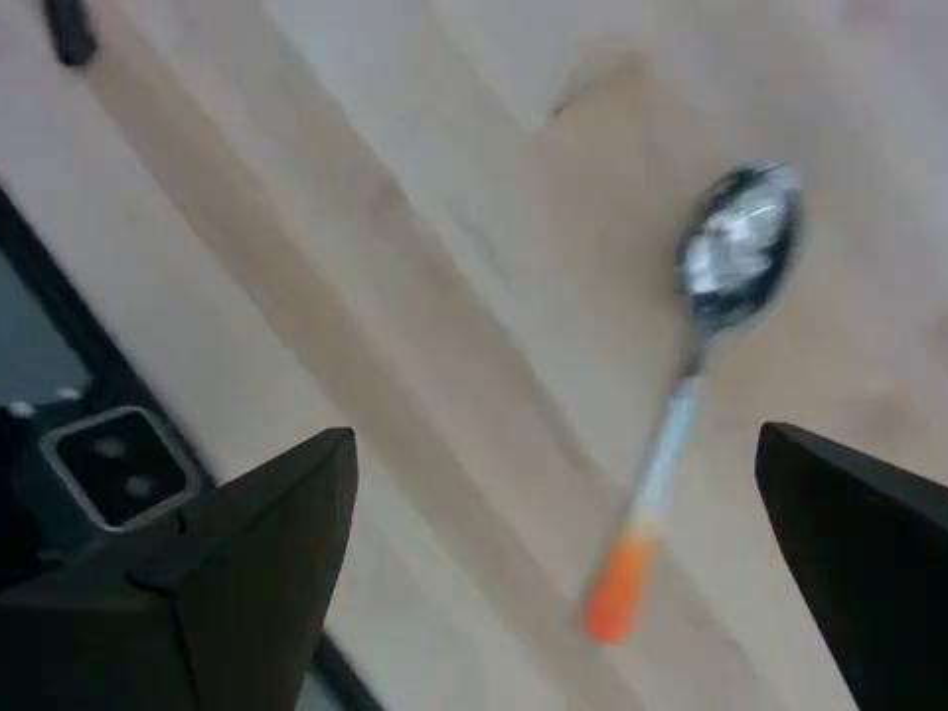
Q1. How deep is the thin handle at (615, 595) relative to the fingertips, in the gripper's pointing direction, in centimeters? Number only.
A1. 9

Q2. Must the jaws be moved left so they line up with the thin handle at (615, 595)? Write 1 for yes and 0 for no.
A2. 0

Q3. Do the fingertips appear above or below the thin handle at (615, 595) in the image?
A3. above

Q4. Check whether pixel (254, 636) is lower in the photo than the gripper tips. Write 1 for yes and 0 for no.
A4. 1

